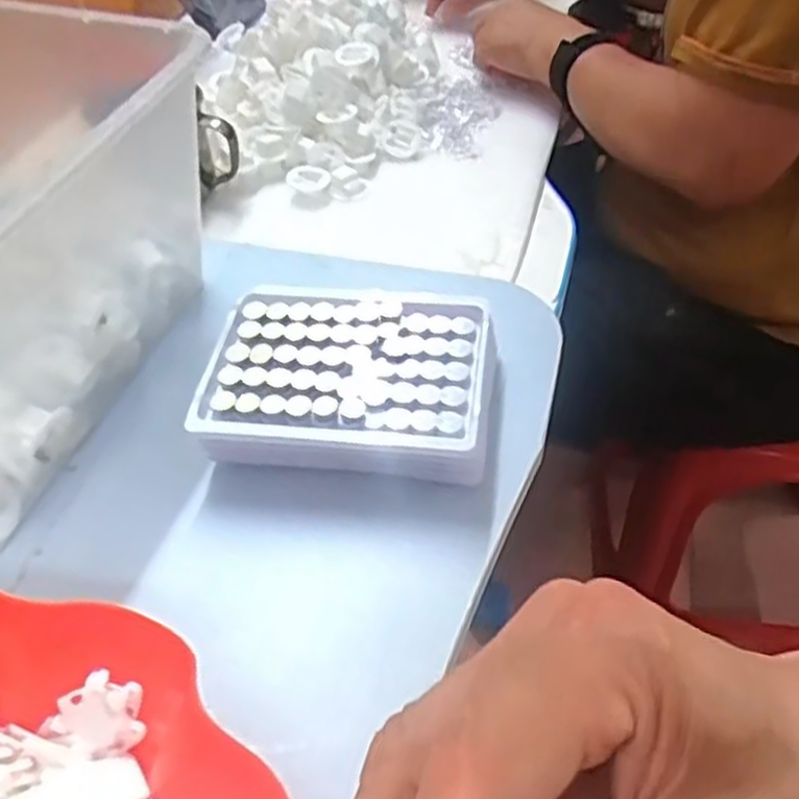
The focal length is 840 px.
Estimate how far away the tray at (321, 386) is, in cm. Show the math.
Endpoints: (203, 374), (490, 404)
Real span ≈ 14.0 cm
Apparent span = sqrt((490 - 203)^2 + (404 - 374)^2) = 289 px
Distance = focal length * real span / apparent span = 840 * 14.0 / 289 = 40.7 cm
